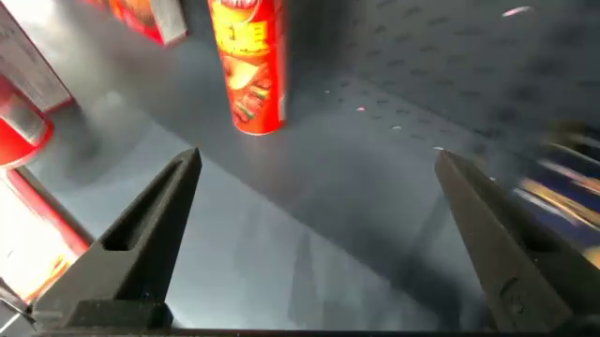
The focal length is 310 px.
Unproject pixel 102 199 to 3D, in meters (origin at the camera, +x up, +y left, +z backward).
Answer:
(-0.035, 0.206, -0.323)

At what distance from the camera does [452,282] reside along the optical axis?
11.27 inches

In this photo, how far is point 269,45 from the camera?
0.928 feet

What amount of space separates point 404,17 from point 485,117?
0.125 meters

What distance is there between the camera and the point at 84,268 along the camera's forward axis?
0.070m

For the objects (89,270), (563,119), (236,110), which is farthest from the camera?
(236,110)

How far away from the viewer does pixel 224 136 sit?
38.5cm

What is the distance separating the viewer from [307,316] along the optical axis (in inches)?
10.33

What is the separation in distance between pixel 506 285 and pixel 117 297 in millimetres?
94

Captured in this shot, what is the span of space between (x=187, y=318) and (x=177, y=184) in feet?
0.685

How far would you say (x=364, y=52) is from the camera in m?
0.331

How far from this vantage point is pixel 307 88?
1.369 ft

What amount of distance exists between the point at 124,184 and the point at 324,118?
253 mm

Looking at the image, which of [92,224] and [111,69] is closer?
[92,224]

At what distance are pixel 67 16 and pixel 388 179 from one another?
620mm

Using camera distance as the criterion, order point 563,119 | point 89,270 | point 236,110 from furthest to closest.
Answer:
1. point 236,110
2. point 563,119
3. point 89,270

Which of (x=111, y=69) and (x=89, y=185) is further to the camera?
(x=111, y=69)

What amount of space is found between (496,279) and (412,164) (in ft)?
0.996

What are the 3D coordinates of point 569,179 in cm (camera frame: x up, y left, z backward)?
(-1.1, -23.9, -26.7)

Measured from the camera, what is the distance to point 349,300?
0.273m

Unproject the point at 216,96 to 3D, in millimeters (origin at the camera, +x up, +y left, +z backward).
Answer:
(97, 114, -426)

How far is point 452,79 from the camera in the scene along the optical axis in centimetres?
29.3
